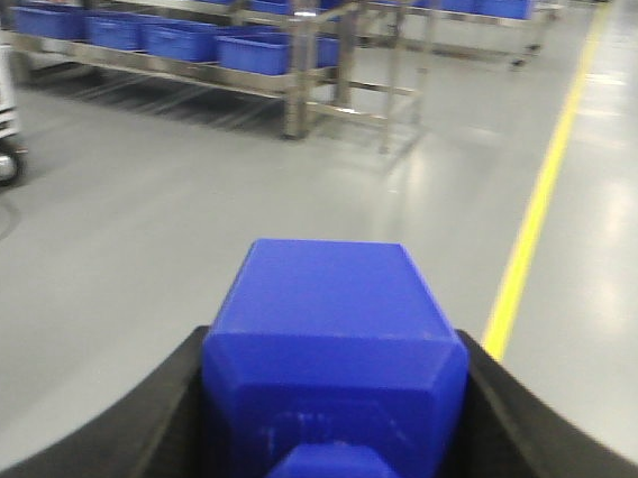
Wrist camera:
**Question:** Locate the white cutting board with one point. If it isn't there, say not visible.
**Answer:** not visible

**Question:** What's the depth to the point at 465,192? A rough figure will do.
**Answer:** 2.5 metres.

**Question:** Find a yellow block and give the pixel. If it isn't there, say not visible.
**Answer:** not visible

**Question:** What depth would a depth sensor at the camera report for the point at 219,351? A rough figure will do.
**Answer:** 0.1 metres.

